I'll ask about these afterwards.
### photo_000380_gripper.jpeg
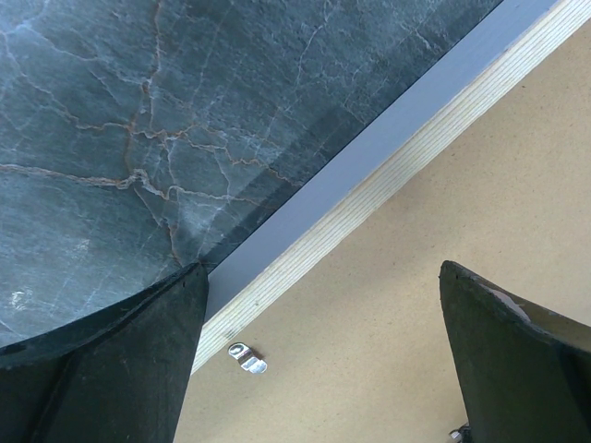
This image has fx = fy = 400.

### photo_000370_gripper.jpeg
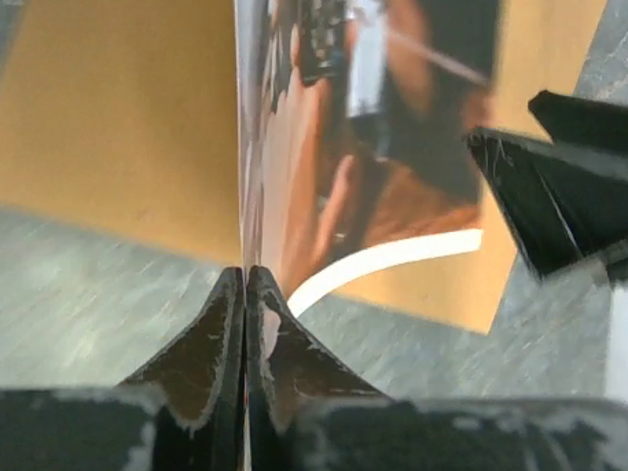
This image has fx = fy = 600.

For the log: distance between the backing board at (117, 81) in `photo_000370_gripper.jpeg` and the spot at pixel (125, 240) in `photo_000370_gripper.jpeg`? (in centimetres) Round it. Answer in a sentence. A straight line from the backing board at (117, 81) in `photo_000370_gripper.jpeg` to the spot at pixel (125, 240) in `photo_000370_gripper.jpeg` would be 8 centimeters long.
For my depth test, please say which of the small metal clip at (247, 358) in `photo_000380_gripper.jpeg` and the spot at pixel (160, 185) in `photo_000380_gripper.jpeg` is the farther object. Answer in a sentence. Comparing how far the small metal clip at (247, 358) in `photo_000380_gripper.jpeg` and the spot at pixel (160, 185) in `photo_000380_gripper.jpeg` are from the camera, the farther is the small metal clip at (247, 358) in `photo_000380_gripper.jpeg`.
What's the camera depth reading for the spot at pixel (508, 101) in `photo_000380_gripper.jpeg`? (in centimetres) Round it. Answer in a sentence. The image puts the spot at pixel (508, 101) in `photo_000380_gripper.jpeg` at a depth of 15 centimeters.
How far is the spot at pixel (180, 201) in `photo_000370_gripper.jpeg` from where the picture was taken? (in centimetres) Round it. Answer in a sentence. By my estimate, the spot at pixel (180, 201) in `photo_000370_gripper.jpeg` is 30 centimeters from the camera.
